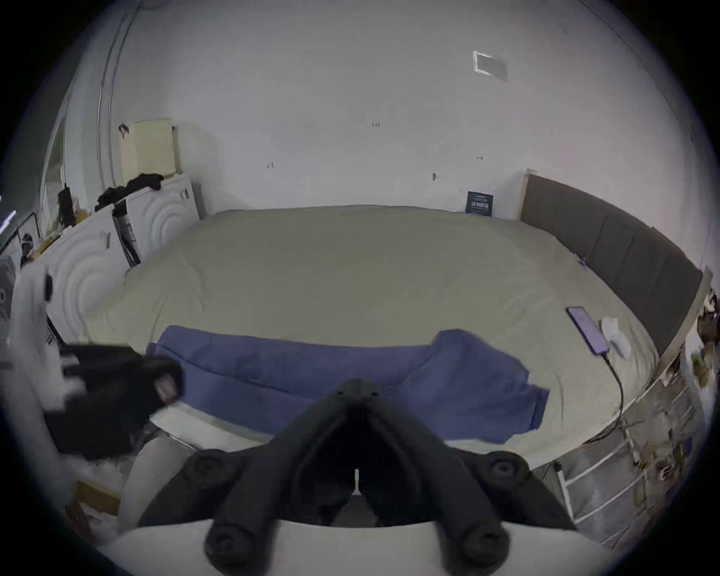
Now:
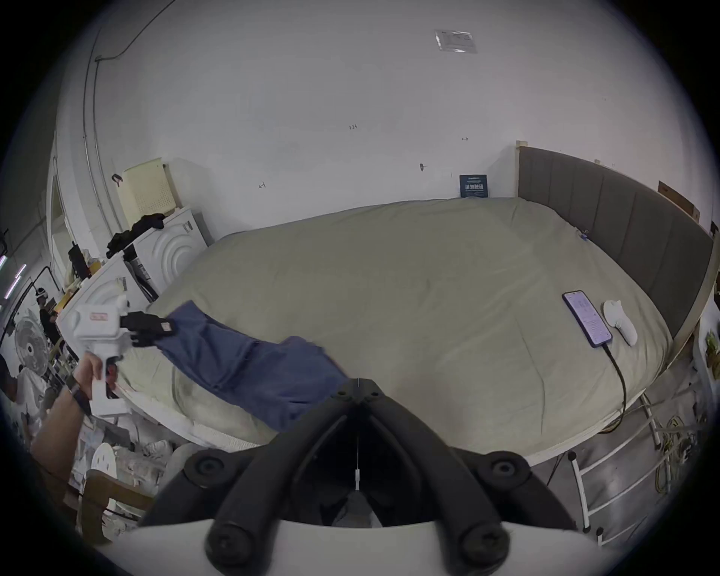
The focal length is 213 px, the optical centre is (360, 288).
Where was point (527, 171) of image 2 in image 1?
[532, 198]
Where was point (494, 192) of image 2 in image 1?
[498, 213]
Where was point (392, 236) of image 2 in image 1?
[404, 235]
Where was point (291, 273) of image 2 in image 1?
[298, 254]
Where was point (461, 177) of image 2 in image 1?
[469, 193]
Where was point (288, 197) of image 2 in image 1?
[295, 182]
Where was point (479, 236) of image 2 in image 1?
[488, 249]
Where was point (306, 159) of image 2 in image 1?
[321, 147]
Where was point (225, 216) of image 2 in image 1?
[225, 191]
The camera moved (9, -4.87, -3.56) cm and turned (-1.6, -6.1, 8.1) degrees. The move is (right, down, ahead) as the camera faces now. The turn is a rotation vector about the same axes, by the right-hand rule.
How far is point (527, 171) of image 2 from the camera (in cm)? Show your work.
Match in image 1: (532, 198)
Lens distortion: too large to triangulate
Depth ≈ 78.4 cm
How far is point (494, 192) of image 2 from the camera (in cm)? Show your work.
Match in image 1: (498, 213)
Lens distortion: too large to triangulate
Depth ≈ 104.7 cm
